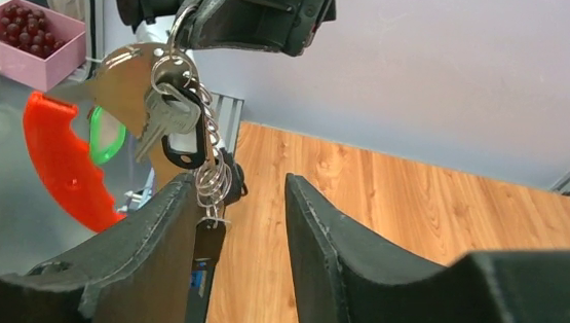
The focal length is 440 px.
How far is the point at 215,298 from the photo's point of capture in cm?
60.5

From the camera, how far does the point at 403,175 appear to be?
2.864ft

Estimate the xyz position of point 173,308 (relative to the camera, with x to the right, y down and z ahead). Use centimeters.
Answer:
(-2.6, 3.4, 10.2)

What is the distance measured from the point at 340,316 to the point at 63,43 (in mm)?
876

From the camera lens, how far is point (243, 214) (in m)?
0.711

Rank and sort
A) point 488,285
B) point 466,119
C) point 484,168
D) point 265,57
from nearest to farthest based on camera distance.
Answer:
point 488,285
point 265,57
point 466,119
point 484,168

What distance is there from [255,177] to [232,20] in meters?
0.574

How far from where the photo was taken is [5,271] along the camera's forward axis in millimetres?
542

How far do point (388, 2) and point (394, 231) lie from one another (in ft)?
1.257

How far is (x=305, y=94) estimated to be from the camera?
34.22 inches

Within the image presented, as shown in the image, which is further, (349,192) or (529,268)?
(349,192)

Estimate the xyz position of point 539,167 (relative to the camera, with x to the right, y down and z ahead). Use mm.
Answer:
(534, 10, 978)

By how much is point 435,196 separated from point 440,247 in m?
0.114

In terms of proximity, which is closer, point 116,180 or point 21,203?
point 21,203

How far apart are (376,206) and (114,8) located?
57.7 centimetres

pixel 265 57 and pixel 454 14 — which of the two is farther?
pixel 265 57

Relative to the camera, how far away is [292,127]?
93.0 centimetres

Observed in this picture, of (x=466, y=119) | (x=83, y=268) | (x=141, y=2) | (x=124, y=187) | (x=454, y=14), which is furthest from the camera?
(x=466, y=119)

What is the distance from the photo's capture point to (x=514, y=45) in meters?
0.776

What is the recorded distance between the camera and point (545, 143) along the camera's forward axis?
930 millimetres

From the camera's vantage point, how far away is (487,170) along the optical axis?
99.1 centimetres

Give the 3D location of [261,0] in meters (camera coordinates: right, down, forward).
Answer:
(-0.012, -0.081, 0.217)

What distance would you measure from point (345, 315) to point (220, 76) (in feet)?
2.675
